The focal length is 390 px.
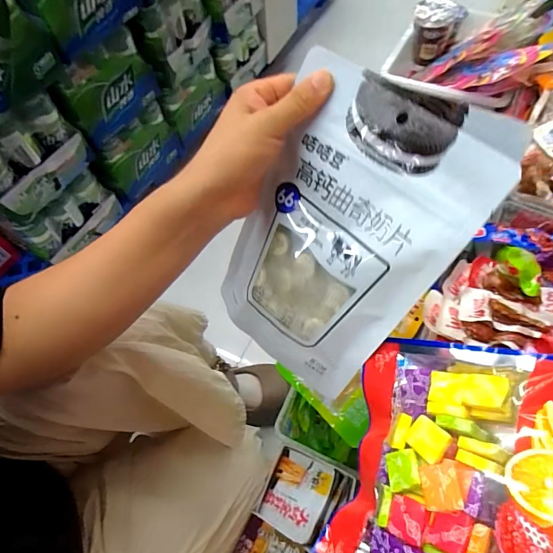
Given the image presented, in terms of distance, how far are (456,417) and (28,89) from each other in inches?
28.78

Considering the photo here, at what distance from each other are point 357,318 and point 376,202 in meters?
0.089

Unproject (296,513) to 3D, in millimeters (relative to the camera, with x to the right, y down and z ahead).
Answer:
(27, 320, 525)

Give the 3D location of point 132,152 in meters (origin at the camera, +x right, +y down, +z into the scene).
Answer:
(-0.319, -0.275, 0.860)

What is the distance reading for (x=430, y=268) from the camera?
0.843ft

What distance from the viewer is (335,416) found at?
521 mm

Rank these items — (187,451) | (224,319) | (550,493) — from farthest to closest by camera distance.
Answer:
(224,319)
(187,451)
(550,493)

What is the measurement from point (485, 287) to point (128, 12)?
768 mm

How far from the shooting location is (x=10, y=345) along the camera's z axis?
0.297 metres

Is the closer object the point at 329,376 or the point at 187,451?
the point at 329,376

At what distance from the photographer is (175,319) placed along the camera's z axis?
457 mm

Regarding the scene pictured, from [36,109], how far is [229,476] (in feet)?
2.154

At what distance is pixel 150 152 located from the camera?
0.912 m

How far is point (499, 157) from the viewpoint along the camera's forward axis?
0.227 metres

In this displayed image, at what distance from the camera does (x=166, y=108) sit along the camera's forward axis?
91.4 cm

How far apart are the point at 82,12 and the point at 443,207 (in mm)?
696

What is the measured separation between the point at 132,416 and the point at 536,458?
1.197 ft

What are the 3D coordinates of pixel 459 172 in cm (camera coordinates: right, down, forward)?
(11.3, -6.4, 24.1)

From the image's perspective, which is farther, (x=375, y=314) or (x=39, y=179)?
(x=39, y=179)

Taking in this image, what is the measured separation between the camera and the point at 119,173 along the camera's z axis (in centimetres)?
86.4

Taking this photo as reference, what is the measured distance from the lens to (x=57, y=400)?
0.356 m

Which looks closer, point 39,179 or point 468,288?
point 468,288

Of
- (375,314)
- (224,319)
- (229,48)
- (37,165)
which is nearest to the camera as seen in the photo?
(375,314)
